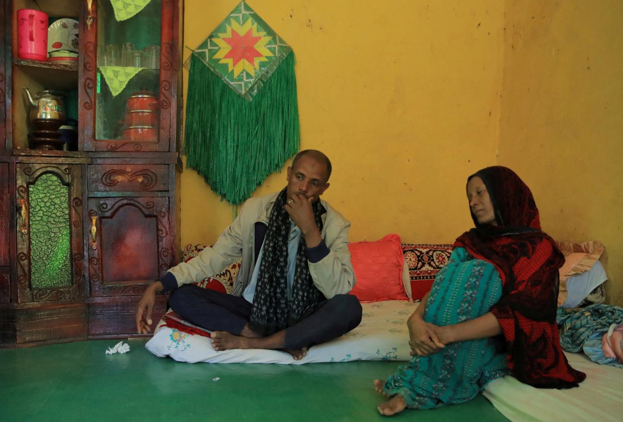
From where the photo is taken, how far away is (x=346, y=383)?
84.3 inches

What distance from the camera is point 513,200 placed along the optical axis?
2.03m

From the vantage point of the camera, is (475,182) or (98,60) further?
(98,60)

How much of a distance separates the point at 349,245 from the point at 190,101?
1.40 metres

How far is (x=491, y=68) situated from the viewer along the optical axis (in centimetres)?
395

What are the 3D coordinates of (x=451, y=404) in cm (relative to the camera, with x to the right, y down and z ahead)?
(50, 69, 193)

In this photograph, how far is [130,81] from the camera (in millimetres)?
2986

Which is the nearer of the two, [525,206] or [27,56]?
[525,206]

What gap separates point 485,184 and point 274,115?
1.85 meters

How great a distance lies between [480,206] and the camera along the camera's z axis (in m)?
2.07

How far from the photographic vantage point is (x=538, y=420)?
1.72 meters

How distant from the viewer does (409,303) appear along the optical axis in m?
3.35

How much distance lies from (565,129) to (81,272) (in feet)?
9.50

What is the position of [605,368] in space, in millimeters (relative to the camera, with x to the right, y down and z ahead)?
(1196, 638, 2174)

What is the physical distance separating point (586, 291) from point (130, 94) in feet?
8.76

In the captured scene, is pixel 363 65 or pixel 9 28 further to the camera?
pixel 363 65

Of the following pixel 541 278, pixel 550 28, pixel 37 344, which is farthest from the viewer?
pixel 550 28

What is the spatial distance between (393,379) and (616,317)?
1.15 meters

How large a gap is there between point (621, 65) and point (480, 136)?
1264 millimetres

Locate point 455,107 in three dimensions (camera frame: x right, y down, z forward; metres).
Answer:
(1.06, -0.76, 3.93)

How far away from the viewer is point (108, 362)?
242 centimetres

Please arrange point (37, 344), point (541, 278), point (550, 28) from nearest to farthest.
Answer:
point (541, 278) → point (37, 344) → point (550, 28)

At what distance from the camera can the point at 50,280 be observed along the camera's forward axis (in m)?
2.82
